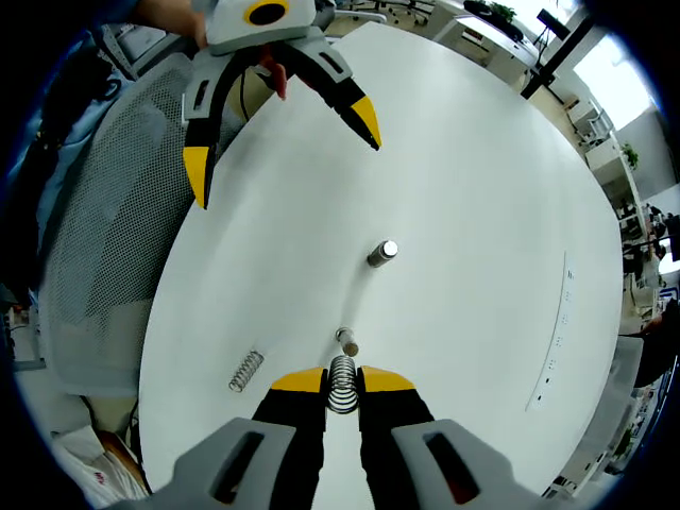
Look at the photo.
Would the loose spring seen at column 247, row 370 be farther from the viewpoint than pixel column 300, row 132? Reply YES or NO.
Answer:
NO
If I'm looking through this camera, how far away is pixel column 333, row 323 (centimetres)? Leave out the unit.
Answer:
21.6
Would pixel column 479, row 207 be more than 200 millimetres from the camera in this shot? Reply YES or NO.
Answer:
YES
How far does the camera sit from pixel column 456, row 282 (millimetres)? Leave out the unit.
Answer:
234
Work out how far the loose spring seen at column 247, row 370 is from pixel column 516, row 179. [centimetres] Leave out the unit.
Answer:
46.4
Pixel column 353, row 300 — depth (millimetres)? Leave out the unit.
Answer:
221
